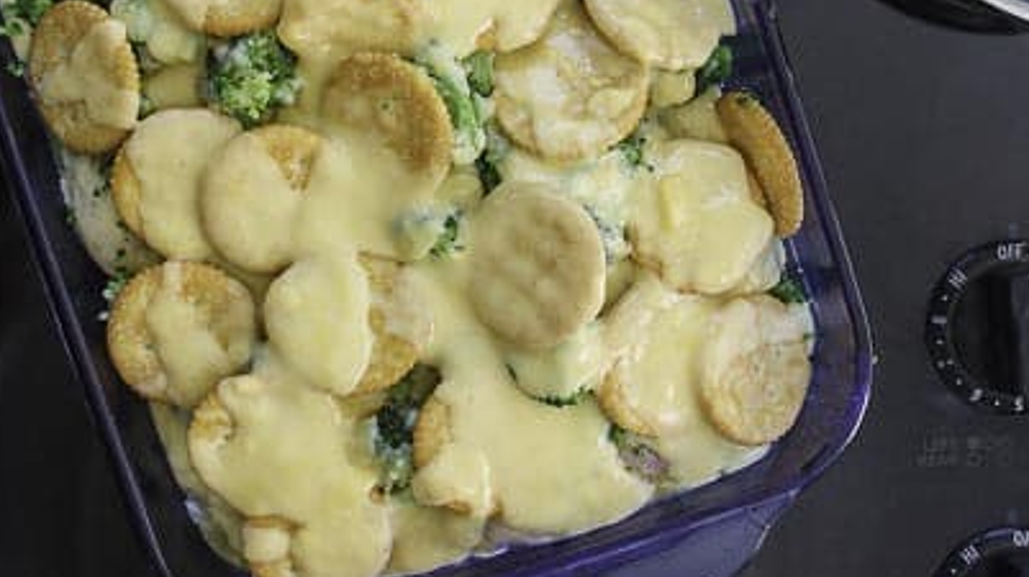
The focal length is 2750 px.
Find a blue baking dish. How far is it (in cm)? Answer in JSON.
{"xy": [34, 170], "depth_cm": 83.6}
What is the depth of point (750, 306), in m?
0.833
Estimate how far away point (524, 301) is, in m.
0.811
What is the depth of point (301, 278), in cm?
81.1
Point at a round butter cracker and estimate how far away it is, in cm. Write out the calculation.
Position in the image: (568, 91)
Endpoints: (496, 108), (647, 70)
Size in the image = √((647 - 496)² + (108 - 70)²) = 156 px
Real size ≈ 4.7 cm
Depth = focal length × real size / size in the image = 2750 × 4.7 / 156 = 82.9 cm
